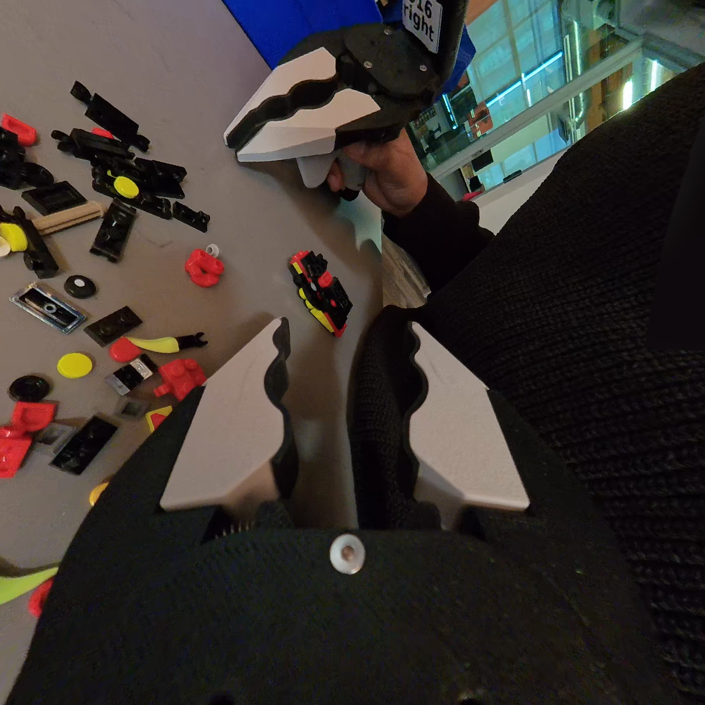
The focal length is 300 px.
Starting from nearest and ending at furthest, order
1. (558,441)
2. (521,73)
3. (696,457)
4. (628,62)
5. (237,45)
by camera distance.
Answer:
1. (696,457)
2. (558,441)
3. (237,45)
4. (628,62)
5. (521,73)

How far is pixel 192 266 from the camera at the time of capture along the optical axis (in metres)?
0.138

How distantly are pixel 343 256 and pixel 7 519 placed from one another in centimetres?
26.5

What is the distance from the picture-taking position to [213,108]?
19.3 cm

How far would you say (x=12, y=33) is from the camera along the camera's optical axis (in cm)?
11.0

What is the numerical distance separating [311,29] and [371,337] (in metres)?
0.267

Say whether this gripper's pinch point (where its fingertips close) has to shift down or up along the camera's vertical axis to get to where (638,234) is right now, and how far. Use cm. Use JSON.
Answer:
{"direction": "up", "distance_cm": 4.2}

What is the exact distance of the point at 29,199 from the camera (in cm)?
9.8

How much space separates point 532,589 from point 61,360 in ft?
0.431

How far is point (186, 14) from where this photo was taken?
19.9 cm

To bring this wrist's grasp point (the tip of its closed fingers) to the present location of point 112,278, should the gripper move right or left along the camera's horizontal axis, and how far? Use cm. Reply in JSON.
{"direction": "left", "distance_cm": 9.2}

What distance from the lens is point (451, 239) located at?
329 mm

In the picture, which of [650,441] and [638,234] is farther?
[638,234]

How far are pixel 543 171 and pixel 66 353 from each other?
3161 millimetres

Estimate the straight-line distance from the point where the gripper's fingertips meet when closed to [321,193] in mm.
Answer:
197

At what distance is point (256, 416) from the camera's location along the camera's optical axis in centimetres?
8.2

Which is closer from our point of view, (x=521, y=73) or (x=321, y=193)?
(x=321, y=193)

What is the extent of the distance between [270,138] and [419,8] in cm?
13.8

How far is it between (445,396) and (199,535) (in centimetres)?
7.0

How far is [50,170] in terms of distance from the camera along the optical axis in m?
0.107

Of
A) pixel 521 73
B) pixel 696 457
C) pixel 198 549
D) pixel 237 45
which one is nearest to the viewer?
pixel 198 549

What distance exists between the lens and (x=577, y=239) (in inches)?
6.43

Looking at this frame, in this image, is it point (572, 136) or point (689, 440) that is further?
point (572, 136)

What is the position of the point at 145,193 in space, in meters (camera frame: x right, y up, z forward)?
(-0.092, 0.070, 0.131)

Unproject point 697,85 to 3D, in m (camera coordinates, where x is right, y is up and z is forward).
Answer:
(0.179, 0.138, 0.153)

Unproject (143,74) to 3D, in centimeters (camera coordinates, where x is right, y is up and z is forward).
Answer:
(-10.9, 14.5, 15.4)

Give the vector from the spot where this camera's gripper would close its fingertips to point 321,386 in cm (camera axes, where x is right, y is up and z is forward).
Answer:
(-2.1, -3.7, 4.6)
